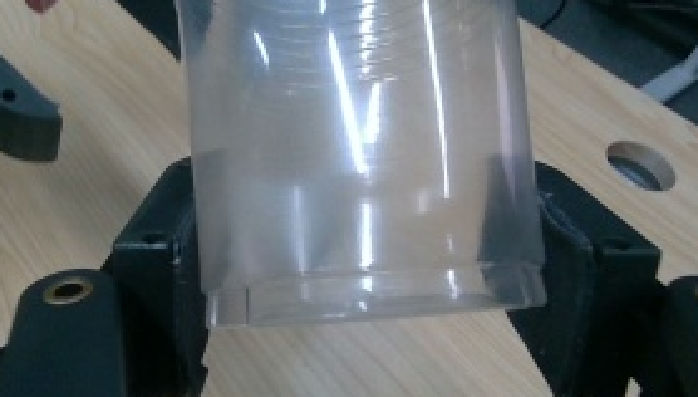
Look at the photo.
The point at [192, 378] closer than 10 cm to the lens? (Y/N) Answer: Y.
